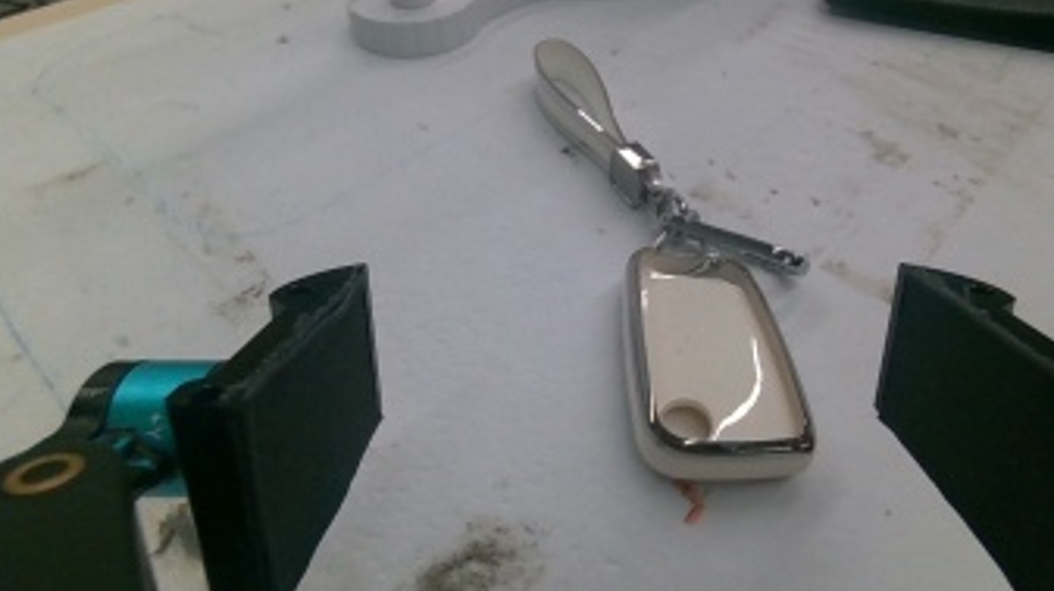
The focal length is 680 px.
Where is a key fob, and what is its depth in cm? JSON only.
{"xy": [717, 408], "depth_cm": 16.0}
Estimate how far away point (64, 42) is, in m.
0.304
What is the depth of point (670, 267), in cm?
19.1
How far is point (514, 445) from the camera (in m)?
0.168
